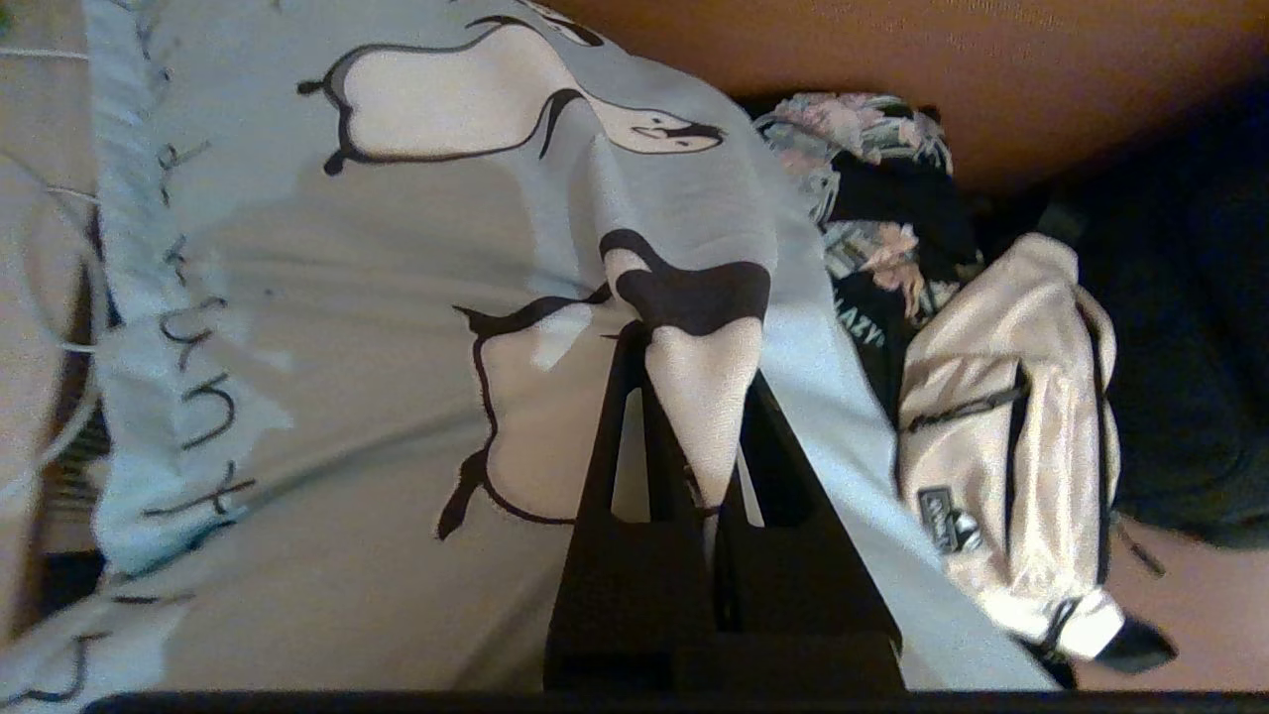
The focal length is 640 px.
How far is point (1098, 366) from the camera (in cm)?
42.6
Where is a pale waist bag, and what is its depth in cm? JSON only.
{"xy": [1006, 419], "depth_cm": 42.3}
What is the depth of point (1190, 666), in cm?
53.4
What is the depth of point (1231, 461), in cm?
43.0
